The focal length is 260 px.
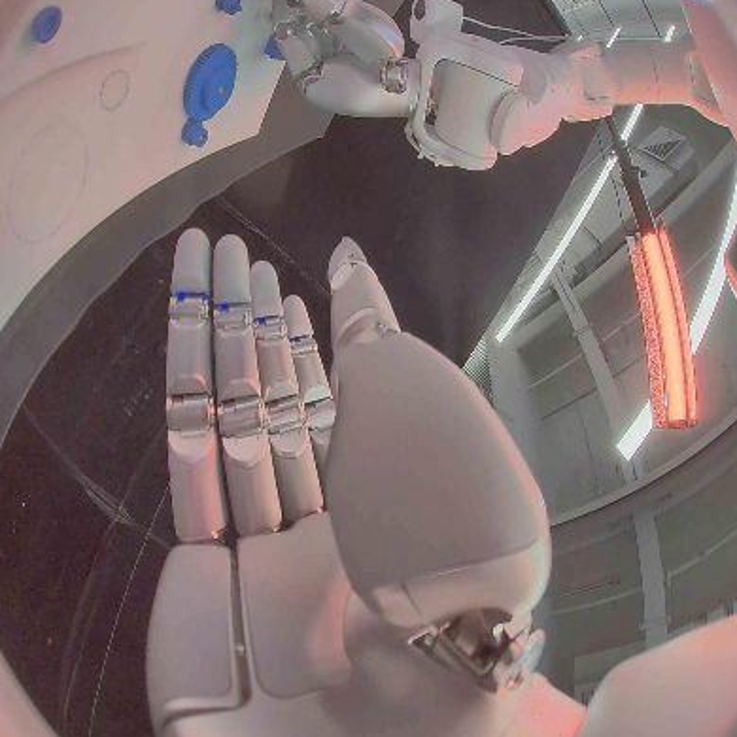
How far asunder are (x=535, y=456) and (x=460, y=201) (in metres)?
2.049

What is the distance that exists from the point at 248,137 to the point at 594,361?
8.688 feet

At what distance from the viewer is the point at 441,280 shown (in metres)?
1.201

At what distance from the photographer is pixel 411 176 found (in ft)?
3.130

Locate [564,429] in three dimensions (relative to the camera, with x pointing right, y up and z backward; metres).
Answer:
(1.974, -0.519, -2.120)

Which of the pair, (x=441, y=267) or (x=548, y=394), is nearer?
(x=441, y=267)

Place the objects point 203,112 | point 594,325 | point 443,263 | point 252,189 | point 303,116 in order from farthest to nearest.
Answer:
point 594,325 → point 443,263 → point 252,189 → point 303,116 → point 203,112

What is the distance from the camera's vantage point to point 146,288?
0.565 meters

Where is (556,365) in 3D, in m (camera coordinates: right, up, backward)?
(2.016, 0.005, -2.309)

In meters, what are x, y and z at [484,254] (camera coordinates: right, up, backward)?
(0.590, 0.460, -1.165)

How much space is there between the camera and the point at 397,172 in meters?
0.940

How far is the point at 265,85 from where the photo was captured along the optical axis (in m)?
0.236

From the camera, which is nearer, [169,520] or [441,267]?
[169,520]

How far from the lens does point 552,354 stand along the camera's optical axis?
7.693 feet

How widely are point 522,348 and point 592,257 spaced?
128.3 centimetres

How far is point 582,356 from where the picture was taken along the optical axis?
6.915 feet

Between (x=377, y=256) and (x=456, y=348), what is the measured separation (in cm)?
63.8

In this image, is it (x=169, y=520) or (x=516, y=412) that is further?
(x=516, y=412)

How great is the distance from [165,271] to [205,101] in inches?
26.52

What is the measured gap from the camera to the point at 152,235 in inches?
8.41

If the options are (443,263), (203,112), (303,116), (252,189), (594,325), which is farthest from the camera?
(594,325)

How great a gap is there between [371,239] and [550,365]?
2.384 metres

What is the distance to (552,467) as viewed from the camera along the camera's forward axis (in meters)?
2.016
